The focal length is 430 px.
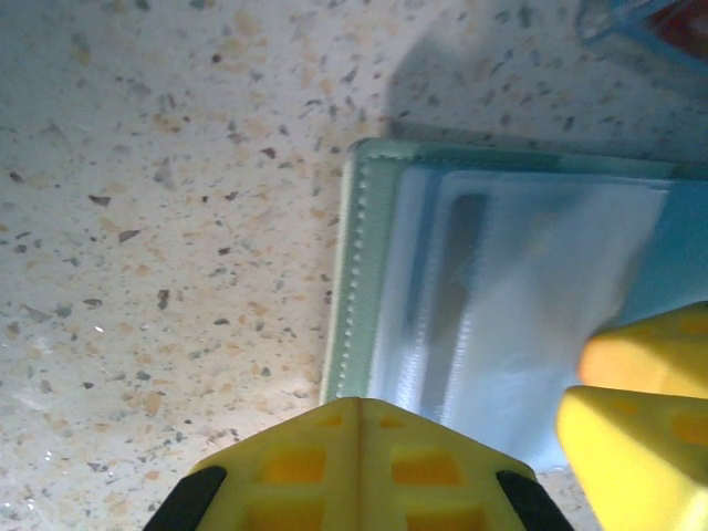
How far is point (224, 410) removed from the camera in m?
0.099

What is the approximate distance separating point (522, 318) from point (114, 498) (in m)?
0.108

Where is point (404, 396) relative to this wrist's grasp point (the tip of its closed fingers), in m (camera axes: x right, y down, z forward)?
(0.012, 0.000, 0.020)

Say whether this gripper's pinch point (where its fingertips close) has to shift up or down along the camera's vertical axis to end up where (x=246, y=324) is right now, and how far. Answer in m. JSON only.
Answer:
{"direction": "up", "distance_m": 0.021}

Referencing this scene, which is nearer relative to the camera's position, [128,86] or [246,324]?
[128,86]

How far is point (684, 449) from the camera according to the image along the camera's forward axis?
0.078 meters

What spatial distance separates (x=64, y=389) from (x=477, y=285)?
0.093 metres

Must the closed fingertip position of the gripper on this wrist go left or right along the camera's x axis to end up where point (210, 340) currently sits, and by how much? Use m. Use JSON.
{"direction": "left", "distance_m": 0.032}

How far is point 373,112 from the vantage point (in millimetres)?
88

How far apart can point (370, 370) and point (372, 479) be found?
47 mm

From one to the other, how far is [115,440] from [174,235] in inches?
1.89

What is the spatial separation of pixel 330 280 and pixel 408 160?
0.103 feet

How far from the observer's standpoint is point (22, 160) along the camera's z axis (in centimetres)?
6.9

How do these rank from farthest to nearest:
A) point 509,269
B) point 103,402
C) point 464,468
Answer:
point 509,269
point 103,402
point 464,468

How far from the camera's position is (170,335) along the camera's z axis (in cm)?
8.8

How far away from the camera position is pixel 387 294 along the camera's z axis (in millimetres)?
102

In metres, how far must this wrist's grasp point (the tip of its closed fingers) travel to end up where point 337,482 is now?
0.033

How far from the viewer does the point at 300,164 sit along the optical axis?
8.6 centimetres

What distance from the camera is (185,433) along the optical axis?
0.098 meters

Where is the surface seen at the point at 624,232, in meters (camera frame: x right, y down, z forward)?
(0.077, -0.009, 0.121)

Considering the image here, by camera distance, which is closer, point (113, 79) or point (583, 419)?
point (113, 79)

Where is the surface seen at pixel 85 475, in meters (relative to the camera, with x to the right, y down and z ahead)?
(-0.058, 0.045, 0.092)

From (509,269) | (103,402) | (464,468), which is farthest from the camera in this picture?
(509,269)

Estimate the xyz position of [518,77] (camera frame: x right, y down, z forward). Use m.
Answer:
(0.038, -0.043, 0.098)

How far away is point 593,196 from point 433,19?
6.2 cm

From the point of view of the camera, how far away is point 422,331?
0.354 feet
